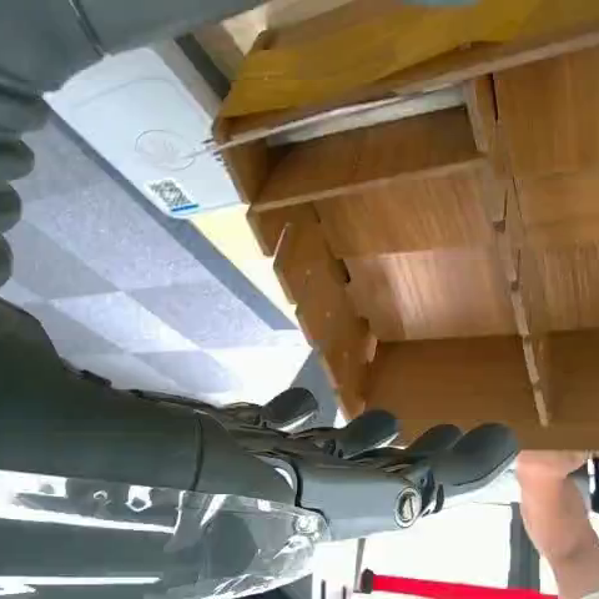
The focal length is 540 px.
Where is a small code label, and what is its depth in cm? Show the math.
Location: (165, 190)
Edges: (157, 180), (188, 214)
Apparent size = √((188 - 157)² + (214 - 180)²) = 46 px
Actual size ≈ 2.6 cm
Depth = focal length · actual size / apparent size = 540 · 2.6 / 46 = 30.5 cm
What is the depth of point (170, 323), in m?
2.56
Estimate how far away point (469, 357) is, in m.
0.28
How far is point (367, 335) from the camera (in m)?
0.31
